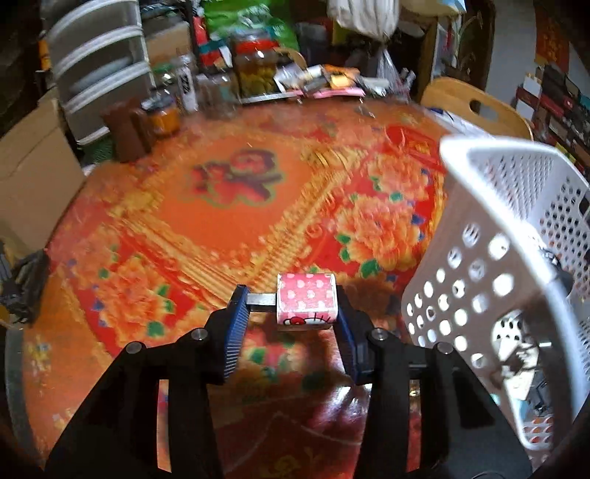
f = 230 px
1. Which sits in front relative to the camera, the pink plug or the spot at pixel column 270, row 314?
For the pink plug versus the spot at pixel column 270, row 314, closer to the camera is the pink plug.
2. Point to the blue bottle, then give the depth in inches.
I don't see the blue bottle anywhere in the frame.
